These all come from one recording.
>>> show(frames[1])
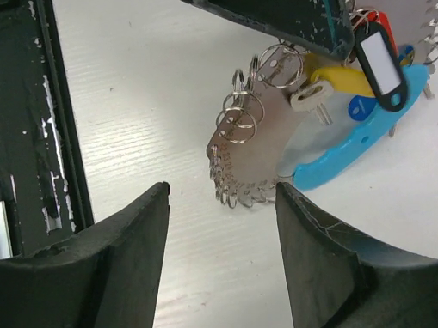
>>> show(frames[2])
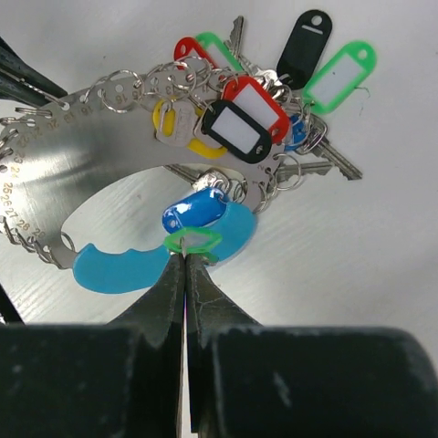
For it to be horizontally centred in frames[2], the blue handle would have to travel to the right.
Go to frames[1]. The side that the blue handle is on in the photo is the right.
